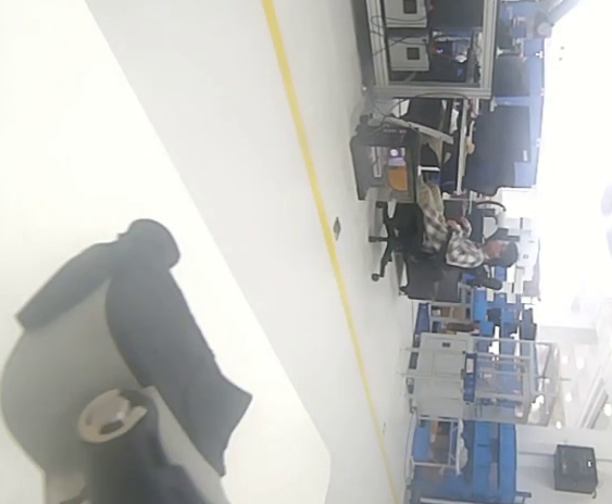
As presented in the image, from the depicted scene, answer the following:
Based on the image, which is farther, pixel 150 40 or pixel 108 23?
pixel 150 40

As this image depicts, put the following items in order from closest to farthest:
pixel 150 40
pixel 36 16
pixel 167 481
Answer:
pixel 167 481 → pixel 36 16 → pixel 150 40

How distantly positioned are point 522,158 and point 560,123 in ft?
9.411

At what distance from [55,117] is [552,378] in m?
6.579

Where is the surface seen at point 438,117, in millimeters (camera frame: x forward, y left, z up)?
(3261, -950, 939)

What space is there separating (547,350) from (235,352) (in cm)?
622.4

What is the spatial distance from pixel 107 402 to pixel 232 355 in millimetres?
465

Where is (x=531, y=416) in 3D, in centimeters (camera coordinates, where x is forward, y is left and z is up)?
(554.4, -283.7, -207.9)

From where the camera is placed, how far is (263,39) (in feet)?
6.658

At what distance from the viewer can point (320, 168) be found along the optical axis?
265.0 centimetres

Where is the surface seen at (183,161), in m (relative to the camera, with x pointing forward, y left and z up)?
(1.632, 0.337, 0.276)

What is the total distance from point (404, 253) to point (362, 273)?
54.7 centimetres

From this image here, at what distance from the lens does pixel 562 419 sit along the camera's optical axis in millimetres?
5635

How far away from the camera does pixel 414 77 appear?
10.515 ft

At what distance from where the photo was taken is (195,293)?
0.478m

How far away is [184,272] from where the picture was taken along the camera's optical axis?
46.2 cm

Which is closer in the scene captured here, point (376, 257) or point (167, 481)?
point (167, 481)

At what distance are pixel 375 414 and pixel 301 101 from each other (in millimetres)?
2743

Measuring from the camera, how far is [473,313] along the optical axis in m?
5.554

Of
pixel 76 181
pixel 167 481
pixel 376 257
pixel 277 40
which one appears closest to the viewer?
pixel 167 481

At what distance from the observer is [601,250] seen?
5921mm

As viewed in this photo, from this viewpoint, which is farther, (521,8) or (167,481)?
(521,8)

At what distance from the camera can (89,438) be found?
3.35 inches
